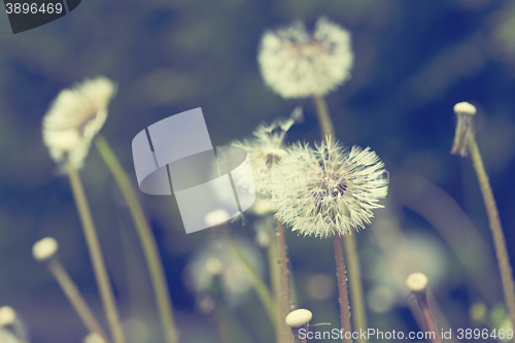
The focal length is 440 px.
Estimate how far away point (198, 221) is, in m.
0.211
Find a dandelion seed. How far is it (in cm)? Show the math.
Pixel: (328, 189)
Endpoints: (273, 195), (386, 180)
Size in pixels = √((386 - 273)² + (195 - 180)²) = 114 px
Actual size ≈ 4.4 cm
Distance from the camera = focal length × actual size / size in pixels = 440 × 4.4 / 114 = 17.0 cm
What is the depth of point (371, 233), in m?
0.288
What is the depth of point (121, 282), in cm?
32.2
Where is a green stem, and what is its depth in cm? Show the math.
Pixel: (342, 287)
Endpoints: (337, 234), (348, 342)
Size in pixels = √((348 - 337)² + (342 - 234)²) = 109 px
Actual size ≈ 3.8 cm
Distance from the camera = focal length × actual size / size in pixels = 440 × 3.8 / 109 = 15.3 cm
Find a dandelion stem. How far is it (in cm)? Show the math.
Pixel: (349, 238)
Endpoints: (320, 96), (366, 341)
Size in pixels = √((366 - 320)² + (341 - 96)²) = 249 px
Actual size ≈ 13.3 cm
Distance from the camera = focal length × actual size / size in pixels = 440 × 13.3 / 249 = 23.5 cm
